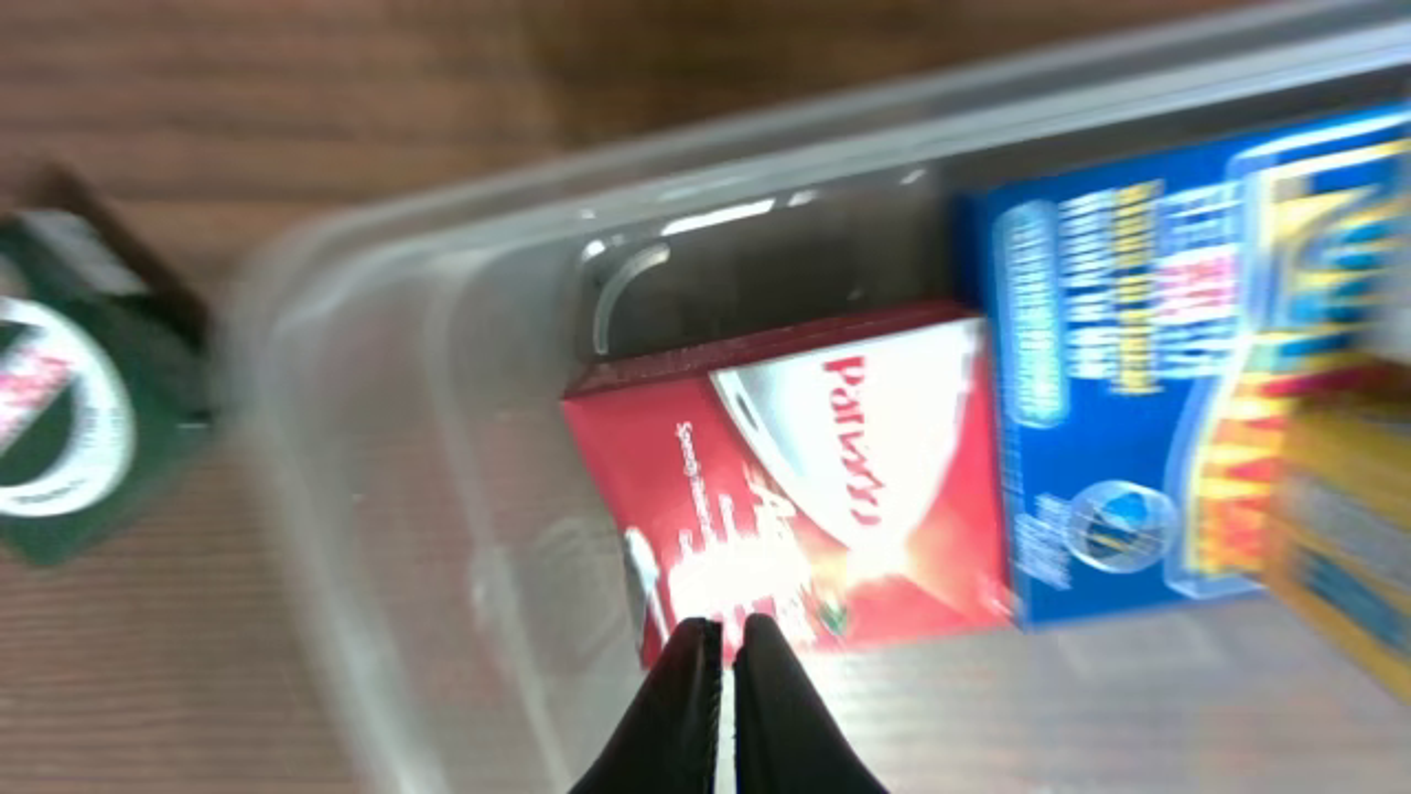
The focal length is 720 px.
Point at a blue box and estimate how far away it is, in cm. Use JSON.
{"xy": [1187, 261], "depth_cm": 13.7}
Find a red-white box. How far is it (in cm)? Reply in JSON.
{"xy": [785, 444], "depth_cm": 14.6}
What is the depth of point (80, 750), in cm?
22.6
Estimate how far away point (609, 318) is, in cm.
17.9
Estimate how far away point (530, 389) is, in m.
0.185
